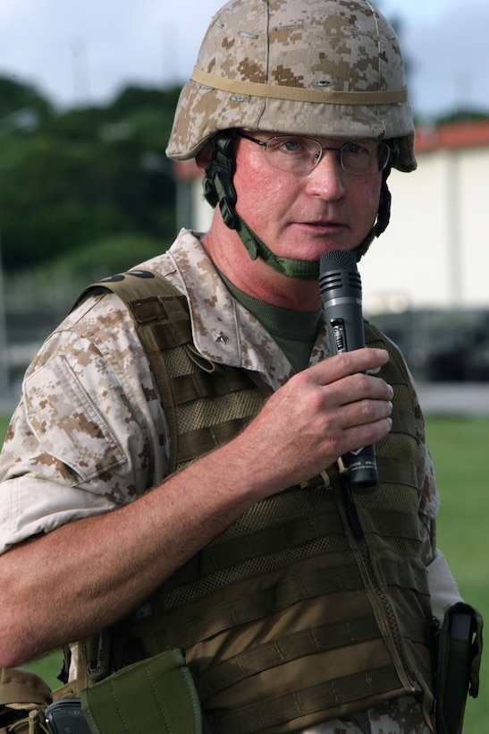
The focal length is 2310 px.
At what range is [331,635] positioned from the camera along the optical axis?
4.93 meters

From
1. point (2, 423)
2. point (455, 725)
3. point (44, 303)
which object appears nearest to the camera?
point (455, 725)

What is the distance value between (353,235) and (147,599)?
1.07m

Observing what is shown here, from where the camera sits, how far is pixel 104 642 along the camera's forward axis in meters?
4.79

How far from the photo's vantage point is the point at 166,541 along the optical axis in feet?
14.7

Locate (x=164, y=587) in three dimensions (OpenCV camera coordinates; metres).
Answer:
(-0.17, 0.46, 4.83)

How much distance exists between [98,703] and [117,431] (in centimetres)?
54

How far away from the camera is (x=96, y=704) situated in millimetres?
4602

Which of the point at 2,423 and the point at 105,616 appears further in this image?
the point at 2,423

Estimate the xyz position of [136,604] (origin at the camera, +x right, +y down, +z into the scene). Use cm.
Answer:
(-21, 47, 455)

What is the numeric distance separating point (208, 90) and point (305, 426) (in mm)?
1449

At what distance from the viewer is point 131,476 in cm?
472

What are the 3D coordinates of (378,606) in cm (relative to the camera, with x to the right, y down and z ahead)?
(29, 53, 508)

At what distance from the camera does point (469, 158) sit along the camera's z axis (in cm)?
6919

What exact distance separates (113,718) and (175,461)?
21.8 inches

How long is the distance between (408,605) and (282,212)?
955 mm

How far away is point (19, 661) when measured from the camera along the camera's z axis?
4.53 meters

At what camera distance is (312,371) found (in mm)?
4465

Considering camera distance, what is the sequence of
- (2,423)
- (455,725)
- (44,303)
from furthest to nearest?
1. (44,303)
2. (2,423)
3. (455,725)

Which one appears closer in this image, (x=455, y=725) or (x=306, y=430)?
(x=306, y=430)

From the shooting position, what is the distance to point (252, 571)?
488cm

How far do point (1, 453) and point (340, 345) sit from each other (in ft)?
2.41

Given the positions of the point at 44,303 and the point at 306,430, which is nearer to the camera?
the point at 306,430
